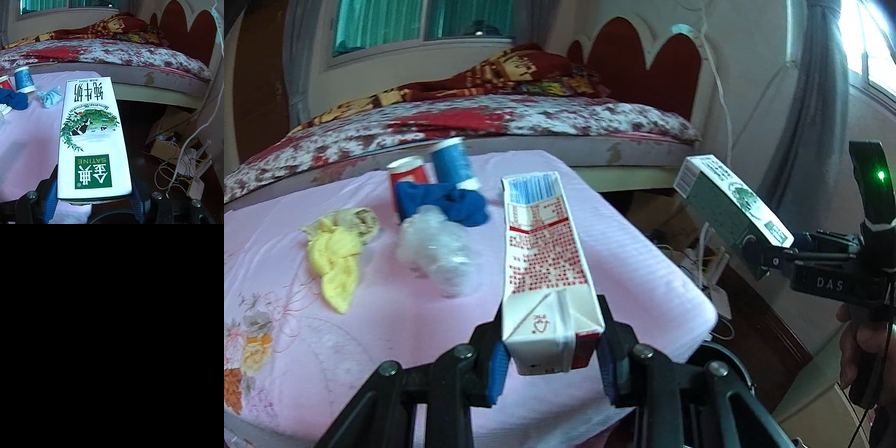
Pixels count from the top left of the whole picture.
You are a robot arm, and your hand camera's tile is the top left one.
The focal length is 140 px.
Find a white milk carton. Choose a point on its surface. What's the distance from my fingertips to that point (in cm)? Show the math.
Where the fingertips would meet: pixel (94, 170), depth ≈ 12.9 cm
White milk carton: pixel (92, 138), depth ≈ 10.8 cm
Ahead = object depth - fingertip depth = 10.8 - 12.9 = -2.1 cm
Right of the fingertips ≈ -0.2 cm
Down from the fingertips ≈ -3.1 cm
Total distance = √(ahead² + right² + down²) = √((-2.1)² + (-0.2)² + (-3.1)²) = 3.7 cm
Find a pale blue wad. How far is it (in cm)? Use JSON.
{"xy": [50, 97], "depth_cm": 35.6}
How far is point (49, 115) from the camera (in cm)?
33.3
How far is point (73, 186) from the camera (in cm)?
8.9
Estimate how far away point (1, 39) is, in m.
1.45
